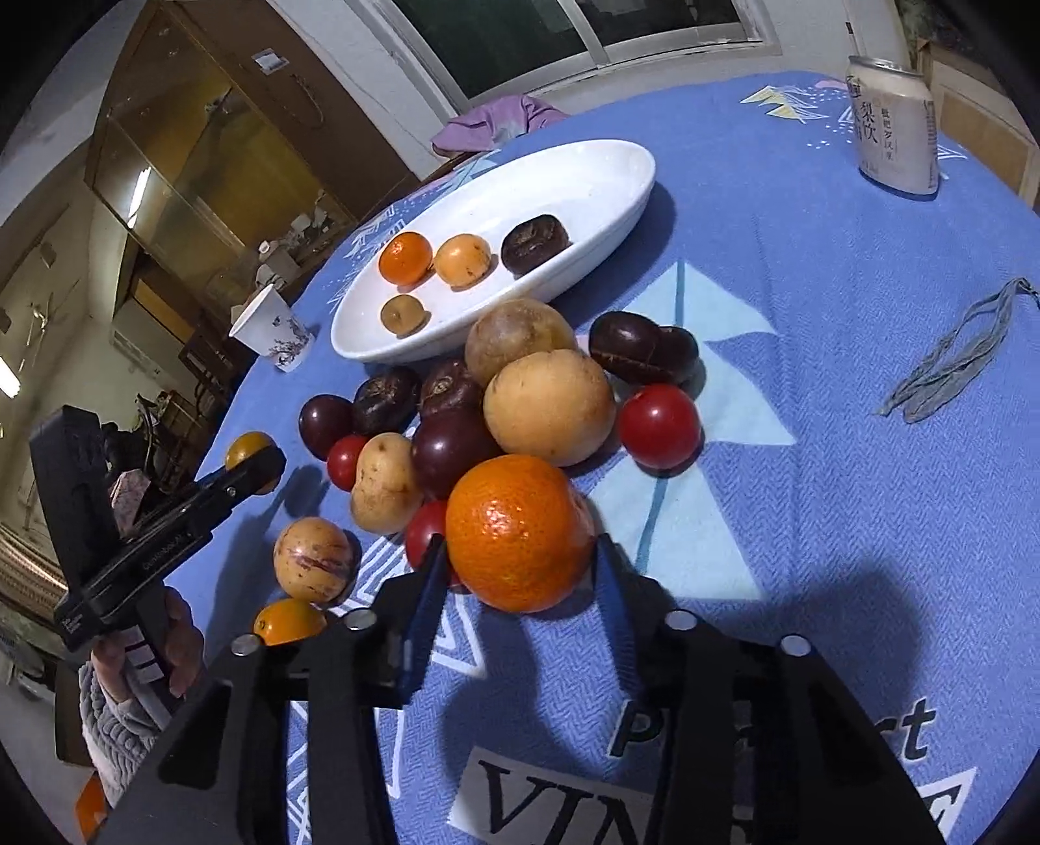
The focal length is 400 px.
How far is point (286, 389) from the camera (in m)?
0.361
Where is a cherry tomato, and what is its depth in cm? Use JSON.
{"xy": [658, 424], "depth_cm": 11.8}
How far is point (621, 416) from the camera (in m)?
0.126
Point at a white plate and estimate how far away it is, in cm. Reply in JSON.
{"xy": [597, 186], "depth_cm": 25.1}
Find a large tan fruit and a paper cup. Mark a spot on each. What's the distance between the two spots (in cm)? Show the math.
Large tan fruit: pixel (550, 406), depth ≈ 12.6 cm
Paper cup: pixel (265, 327), depth ≈ 33.9 cm
Offset across the image ≈ 29.4 cm
Depth offset = 33.9 - 12.6 = 21.3 cm
Total distance = sqrt(offset across the image^2 + depth offset^2) = sqrt(29.4^2 + 21.3^2) = 36.3 cm
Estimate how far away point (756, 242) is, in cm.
16.5
